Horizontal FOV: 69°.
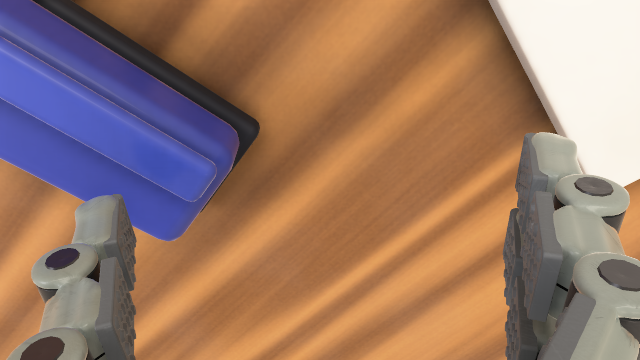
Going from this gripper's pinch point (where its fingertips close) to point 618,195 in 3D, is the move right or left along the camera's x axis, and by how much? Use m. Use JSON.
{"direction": "right", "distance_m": 0.066}

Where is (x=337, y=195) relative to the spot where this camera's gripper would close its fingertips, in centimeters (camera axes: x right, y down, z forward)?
(0.8, -0.1, 7.7)

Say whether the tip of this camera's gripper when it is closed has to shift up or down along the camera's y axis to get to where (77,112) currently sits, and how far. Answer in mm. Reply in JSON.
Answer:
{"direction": "up", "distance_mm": 30}

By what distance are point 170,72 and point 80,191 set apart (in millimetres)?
56

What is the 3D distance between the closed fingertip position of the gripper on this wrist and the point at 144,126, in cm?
6.3

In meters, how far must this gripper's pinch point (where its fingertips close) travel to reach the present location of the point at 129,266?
0.06

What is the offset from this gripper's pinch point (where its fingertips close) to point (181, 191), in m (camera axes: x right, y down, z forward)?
(-0.048, -0.005, 0.016)

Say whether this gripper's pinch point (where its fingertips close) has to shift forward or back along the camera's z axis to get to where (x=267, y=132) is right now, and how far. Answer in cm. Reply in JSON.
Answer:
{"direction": "forward", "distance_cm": 6.0}

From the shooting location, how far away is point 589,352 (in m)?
0.07

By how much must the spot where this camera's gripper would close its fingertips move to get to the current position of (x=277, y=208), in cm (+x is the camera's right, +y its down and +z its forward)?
(-2.1, 0.5, 8.1)

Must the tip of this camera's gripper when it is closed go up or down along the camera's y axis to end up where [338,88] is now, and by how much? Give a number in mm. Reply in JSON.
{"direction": "up", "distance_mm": 47}

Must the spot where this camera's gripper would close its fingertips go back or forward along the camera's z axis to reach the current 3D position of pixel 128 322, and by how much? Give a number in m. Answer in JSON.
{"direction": "back", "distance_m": 0.035}

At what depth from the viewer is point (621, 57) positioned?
170mm

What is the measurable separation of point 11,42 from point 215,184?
78 mm

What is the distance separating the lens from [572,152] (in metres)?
0.12

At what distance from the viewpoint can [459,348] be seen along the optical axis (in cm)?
27.9

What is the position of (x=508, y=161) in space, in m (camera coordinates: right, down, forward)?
(0.087, -0.009, 0.214)

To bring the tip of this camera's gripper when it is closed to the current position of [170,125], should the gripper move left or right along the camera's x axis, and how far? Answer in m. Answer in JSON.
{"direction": "left", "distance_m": 0.052}

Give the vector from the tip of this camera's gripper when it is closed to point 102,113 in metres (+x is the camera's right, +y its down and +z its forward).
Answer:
(-0.069, -0.030, 0.002)

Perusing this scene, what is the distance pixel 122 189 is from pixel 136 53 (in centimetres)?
5.2
